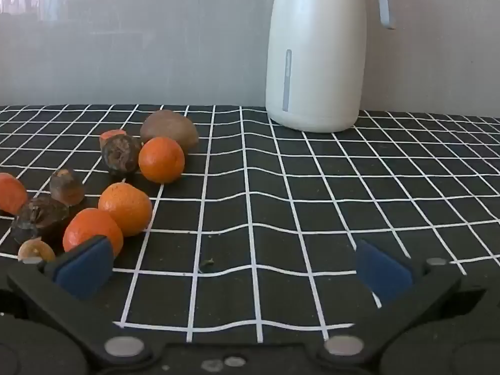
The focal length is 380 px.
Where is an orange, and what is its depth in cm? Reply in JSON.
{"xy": [128, 205], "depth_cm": 24.9}
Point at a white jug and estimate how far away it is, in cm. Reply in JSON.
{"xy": [317, 32], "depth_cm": 41.6}
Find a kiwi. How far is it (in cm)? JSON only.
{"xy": [170, 124], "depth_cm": 37.1}
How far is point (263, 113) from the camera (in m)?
0.521
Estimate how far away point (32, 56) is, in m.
0.554
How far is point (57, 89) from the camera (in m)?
0.574
